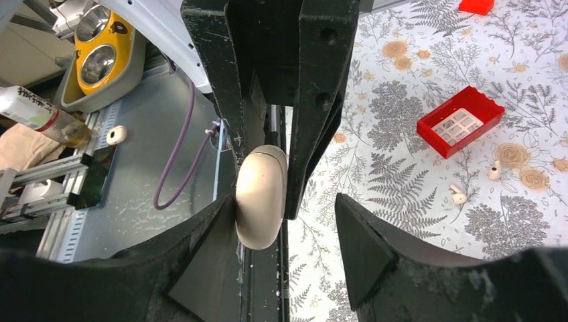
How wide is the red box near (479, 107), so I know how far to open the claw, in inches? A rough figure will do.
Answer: My estimate is 3 inches.
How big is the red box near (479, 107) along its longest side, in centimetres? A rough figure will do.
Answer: About 11 centimetres.
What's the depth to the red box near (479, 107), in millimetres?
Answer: About 430 millimetres.
